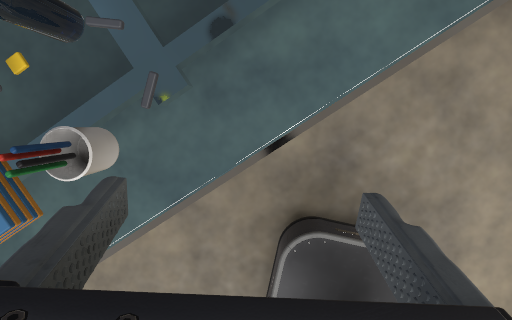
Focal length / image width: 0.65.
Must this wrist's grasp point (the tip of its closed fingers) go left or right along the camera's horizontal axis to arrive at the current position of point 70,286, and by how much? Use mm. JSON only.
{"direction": "left", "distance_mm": 53}

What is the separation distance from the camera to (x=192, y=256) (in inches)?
54.28

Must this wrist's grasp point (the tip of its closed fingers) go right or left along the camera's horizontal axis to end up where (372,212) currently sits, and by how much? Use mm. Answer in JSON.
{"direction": "right", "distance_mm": 56}

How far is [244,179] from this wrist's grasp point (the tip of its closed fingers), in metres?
1.169

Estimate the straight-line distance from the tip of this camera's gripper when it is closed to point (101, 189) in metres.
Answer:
0.064

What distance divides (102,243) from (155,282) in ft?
4.608

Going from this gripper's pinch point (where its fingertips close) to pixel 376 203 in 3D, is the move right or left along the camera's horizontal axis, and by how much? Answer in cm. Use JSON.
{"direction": "right", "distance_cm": 5.9}

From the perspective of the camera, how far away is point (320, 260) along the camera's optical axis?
1.089 m

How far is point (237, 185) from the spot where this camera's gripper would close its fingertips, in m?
1.176

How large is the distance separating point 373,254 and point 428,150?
1.280 meters

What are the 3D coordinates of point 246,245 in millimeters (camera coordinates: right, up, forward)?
(-38, -344, 1359)

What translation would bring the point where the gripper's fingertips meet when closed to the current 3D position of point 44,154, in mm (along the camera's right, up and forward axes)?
(-278, 28, 291)

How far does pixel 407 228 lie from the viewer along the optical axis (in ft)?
0.431

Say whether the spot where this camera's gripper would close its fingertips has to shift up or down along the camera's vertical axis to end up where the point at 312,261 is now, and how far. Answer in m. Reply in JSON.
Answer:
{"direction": "down", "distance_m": 0.307}

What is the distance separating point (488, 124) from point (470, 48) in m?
0.286

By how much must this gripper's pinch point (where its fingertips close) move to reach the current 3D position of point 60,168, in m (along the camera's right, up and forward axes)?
(-0.293, 0.008, 0.352)

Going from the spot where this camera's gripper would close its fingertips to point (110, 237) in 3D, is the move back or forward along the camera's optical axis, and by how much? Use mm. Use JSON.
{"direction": "back", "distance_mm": 23}

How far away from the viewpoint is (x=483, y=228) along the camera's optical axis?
1.294 metres

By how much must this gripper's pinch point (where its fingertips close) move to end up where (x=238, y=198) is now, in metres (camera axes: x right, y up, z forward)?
(-0.064, -0.132, 1.177)

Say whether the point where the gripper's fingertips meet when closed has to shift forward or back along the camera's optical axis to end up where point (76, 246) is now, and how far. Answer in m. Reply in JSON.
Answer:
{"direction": "back", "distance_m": 0.054}
